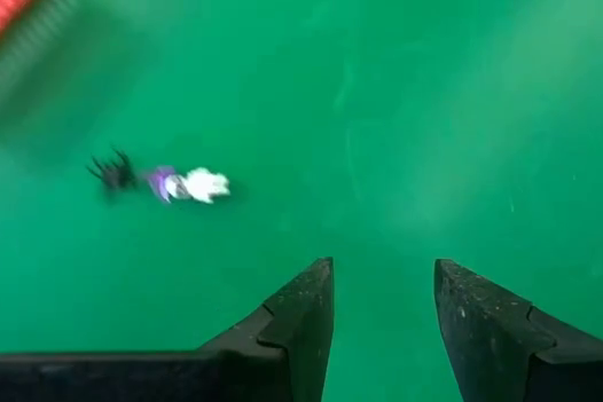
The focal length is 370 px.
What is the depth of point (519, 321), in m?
0.068
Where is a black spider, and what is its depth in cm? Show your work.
Position in the image: (115, 173)
Edge pixels: (99, 179), (131, 165)
Size in pixels = √((131 − 99)² + (179 − 165)²) = 35 px
True size ≈ 2.1 cm
Depth = focal length × true size ÷ size in pixels = 370 × 2.1 ÷ 35 = 22.2 cm
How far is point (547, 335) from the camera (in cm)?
6.3
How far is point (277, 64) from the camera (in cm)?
24.6
